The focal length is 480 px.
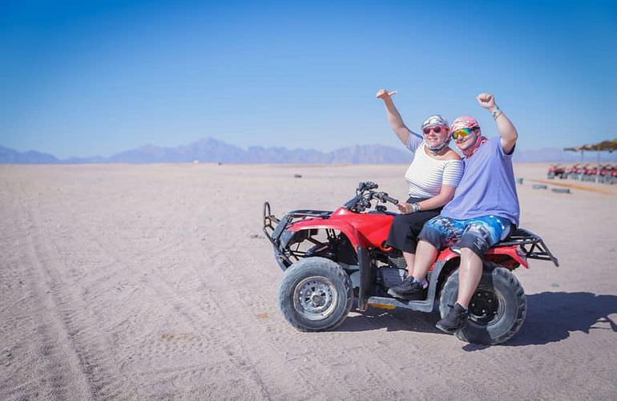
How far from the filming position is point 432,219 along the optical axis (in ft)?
16.4

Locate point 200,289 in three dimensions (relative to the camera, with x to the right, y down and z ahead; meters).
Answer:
(-1.51, 1.25, 6.73)

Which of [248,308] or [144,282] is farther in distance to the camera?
[144,282]

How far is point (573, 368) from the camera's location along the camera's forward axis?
173 inches

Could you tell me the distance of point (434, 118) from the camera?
5.06 meters

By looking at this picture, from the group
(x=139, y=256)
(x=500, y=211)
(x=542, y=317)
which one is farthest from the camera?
(x=139, y=256)

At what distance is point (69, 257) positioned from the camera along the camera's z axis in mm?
8570

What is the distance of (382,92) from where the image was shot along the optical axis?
5.69m

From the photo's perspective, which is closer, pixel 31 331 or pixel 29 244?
pixel 31 331

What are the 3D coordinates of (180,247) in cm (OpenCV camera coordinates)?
(-256, 94, 965)

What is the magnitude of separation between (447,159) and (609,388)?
8.14 ft

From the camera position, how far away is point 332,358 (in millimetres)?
4539

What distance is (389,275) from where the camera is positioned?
5289mm

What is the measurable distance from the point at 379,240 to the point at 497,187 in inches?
51.0

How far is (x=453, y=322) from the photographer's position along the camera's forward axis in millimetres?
4586

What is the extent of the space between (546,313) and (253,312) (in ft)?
12.0

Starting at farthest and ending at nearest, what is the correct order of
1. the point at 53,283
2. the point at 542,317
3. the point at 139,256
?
the point at 139,256, the point at 53,283, the point at 542,317

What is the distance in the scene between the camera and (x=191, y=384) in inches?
156

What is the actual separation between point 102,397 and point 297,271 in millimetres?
2163

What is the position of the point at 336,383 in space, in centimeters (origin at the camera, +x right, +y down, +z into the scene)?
(23, 154, 404)

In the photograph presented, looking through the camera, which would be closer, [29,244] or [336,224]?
[336,224]

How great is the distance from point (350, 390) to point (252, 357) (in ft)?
3.45

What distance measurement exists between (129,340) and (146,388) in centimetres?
111
